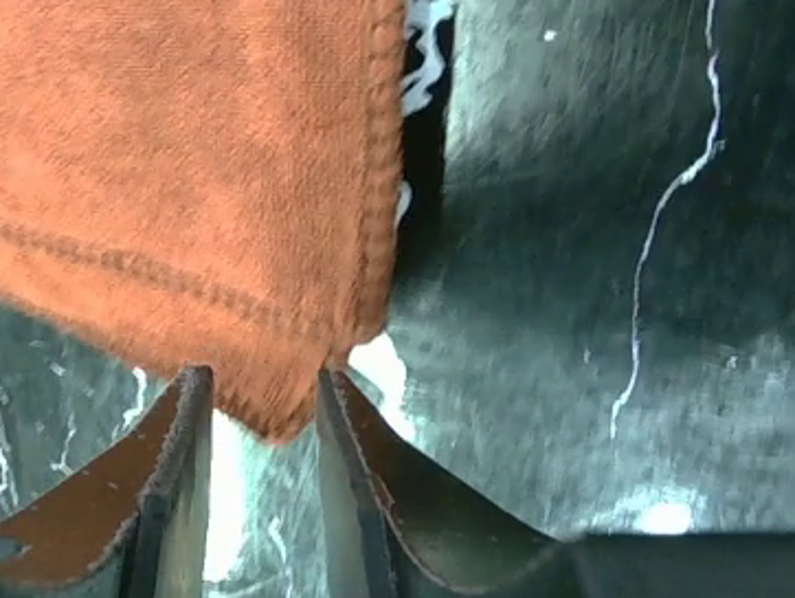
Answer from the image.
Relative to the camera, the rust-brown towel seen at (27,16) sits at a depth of 17.8 cm.
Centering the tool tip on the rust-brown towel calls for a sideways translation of 4.9 cm to the left.
